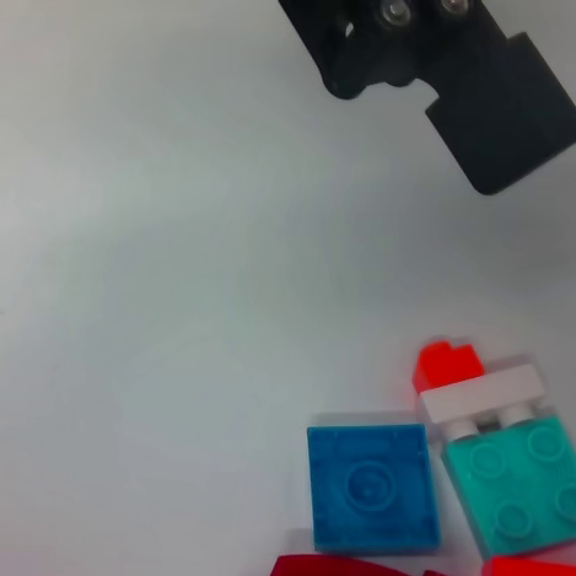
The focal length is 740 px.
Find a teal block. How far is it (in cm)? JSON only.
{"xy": [521, 485], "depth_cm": 19.4}
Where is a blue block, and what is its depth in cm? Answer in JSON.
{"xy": [373, 485], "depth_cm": 19.7}
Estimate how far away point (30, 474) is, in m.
0.22
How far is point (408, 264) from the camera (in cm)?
24.1
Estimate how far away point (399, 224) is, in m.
0.25
